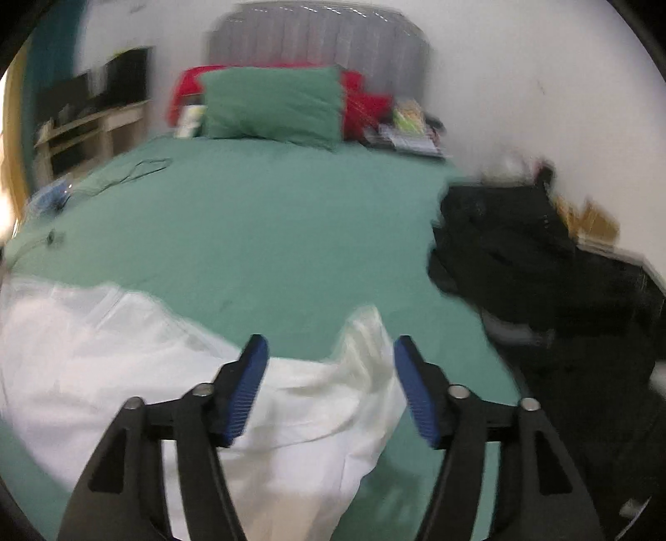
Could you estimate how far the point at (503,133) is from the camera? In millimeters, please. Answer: 1374 mm, roughly.
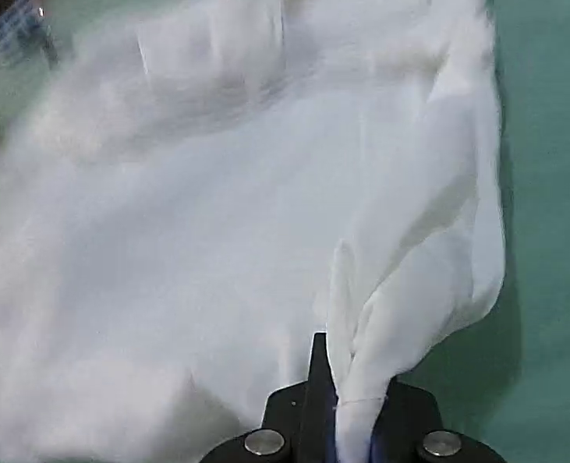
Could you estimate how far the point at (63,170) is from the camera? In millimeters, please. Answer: 326 mm, roughly.
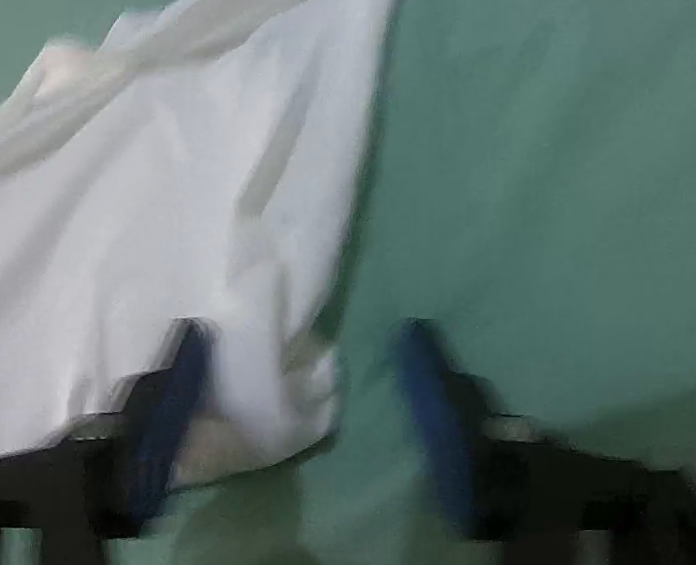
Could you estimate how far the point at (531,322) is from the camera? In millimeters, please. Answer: 109 mm, roughly.
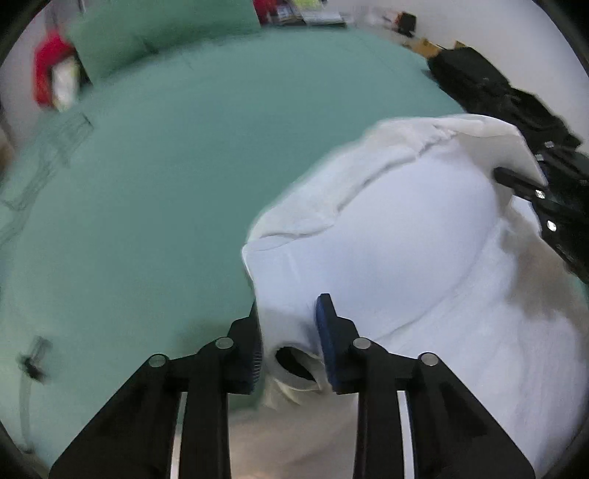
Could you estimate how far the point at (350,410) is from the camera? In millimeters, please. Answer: 100 mm, roughly.
